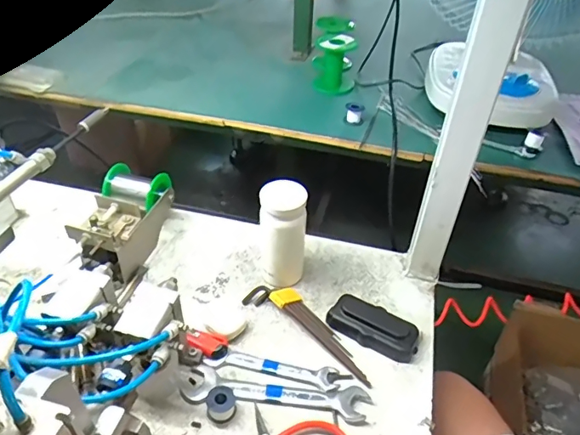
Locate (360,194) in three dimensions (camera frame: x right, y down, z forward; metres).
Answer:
(0.192, -0.064, 1.300)

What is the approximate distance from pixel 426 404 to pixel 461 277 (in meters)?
0.89

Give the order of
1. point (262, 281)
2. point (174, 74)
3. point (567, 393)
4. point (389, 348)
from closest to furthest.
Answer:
point (389, 348) → point (262, 281) → point (174, 74) → point (567, 393)

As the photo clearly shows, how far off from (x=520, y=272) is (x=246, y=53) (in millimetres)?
1772

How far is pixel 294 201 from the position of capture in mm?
558

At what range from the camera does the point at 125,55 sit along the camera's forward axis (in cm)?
79.6

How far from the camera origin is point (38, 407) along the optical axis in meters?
0.30

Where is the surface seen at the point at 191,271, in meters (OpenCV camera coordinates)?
(-0.132, 0.073, 0.640)

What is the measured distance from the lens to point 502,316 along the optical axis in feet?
3.75

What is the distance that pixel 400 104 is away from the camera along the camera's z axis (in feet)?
2.34

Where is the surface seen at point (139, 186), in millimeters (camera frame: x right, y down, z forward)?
(-209, -43, 662)

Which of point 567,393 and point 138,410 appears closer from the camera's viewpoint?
point 138,410

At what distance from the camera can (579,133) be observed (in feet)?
2.21

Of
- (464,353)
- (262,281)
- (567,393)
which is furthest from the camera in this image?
(464,353)

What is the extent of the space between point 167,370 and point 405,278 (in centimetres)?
32.9

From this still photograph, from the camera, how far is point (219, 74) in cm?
79.7

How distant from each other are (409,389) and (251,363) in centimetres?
17.7

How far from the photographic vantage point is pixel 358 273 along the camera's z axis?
2.128 feet

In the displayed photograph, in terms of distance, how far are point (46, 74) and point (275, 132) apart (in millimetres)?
381

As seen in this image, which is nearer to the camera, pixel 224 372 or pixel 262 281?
pixel 224 372

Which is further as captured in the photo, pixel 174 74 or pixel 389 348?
pixel 174 74

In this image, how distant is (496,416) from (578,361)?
59.0 cm

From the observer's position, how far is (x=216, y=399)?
48.2cm
